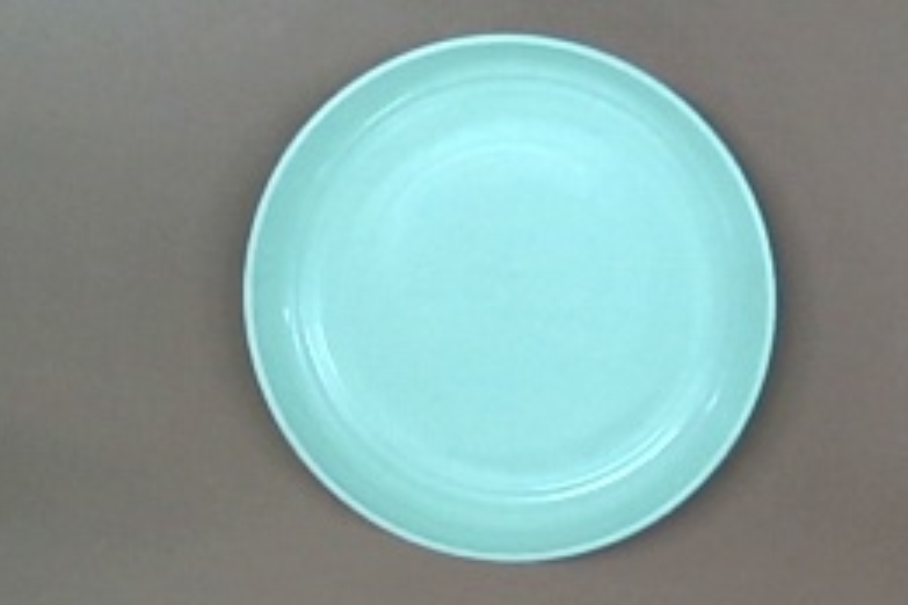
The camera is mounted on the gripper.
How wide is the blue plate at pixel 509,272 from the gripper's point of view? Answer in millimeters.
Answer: Around 199 millimeters.
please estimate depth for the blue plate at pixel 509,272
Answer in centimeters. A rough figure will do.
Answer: Around 52 centimeters.
